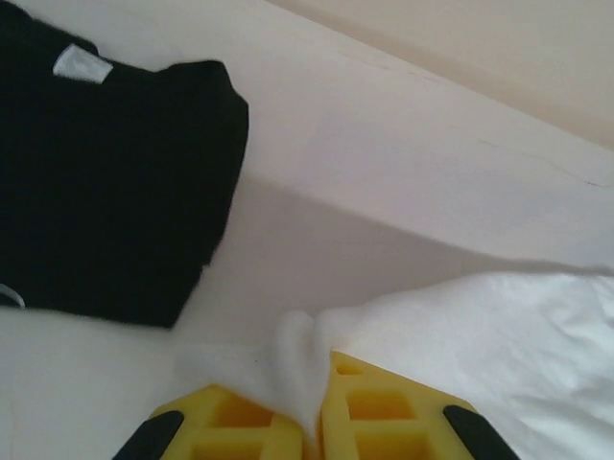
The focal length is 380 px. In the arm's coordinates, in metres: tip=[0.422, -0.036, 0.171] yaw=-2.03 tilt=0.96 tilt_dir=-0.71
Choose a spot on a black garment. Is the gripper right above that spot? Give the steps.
Black garment: at (120, 168)
Where the gripper would land: (228, 400)
Offset right in the image ≈ -0.076 m
Offset up in the image ≈ 0.110 m
Image right, in the arm's axes = (cos(yaw), sin(yaw)) = (cos(-2.03), sin(-2.03)) = (-0.443, -0.896)
Image up, in the arm's axes = (-sin(yaw), cos(yaw)) = (0.896, -0.443)
Move = offset right · image right + offset up · image up = -0.076 · (-0.443, -0.896) + 0.110 · (0.896, -0.443) = (0.132, 0.019) m
Target = tip + move = (0.422, -0.036) + (0.132, 0.019) = (0.554, -0.017) m
Length of the move = √(0.132² + 0.019²) = 0.133 m
Lined up (within 0.02 m)? 0.133 ≥ 0.02, so no
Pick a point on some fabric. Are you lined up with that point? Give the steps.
Fabric: at (519, 345)
Where the gripper would land: (228, 400)
Offset right in the image ≈ 0.211 m
Offset up in the image ≈ 0.038 m
Image right, in the arm's axes = (cos(yaw), sin(yaw)) = (cos(-2.03), sin(-2.03)) = (-0.443, -0.896)
Image up, in the arm's axes = (-sin(yaw), cos(yaw)) = (0.896, -0.443)
Move = offset right · image right + offset up · image up = 0.211 · (-0.443, -0.896) + 0.038 · (0.896, -0.443) = (-0.059, -0.206) m
Target = tip + move = (0.422, -0.036) + (-0.059, -0.206) = (0.363, -0.242) m
Length of the move = √((-0.059)² + (-0.206)²) = 0.214 m
Lined up (within 0.02 m)? 0.214 ≥ 0.02, so no
